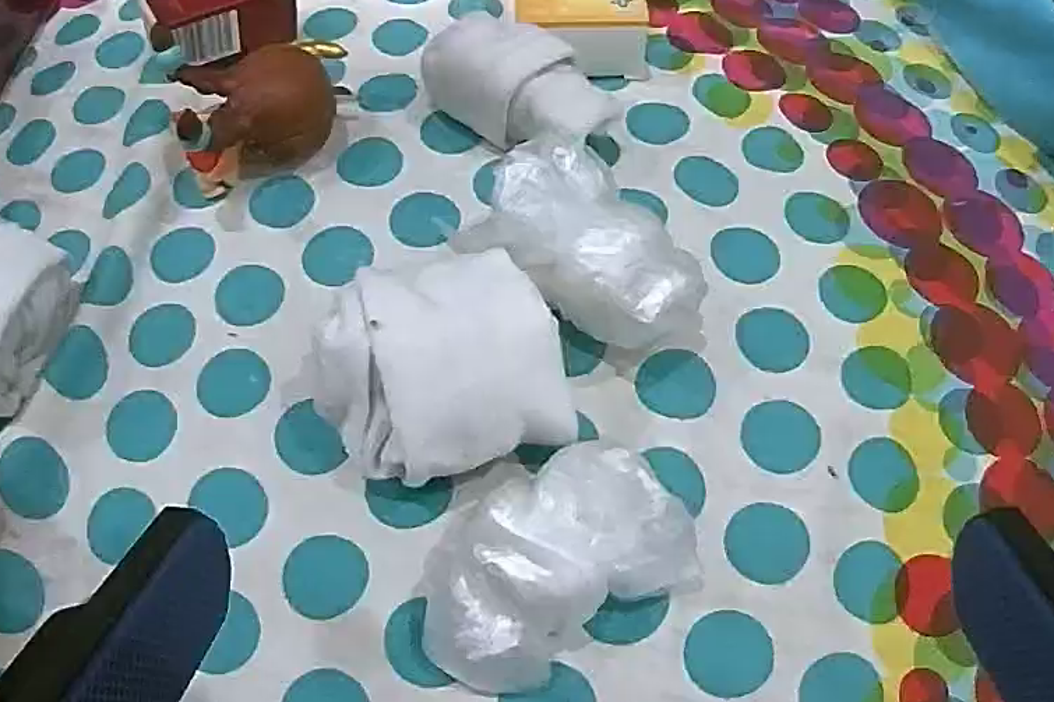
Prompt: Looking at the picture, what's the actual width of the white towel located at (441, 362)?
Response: 6 cm

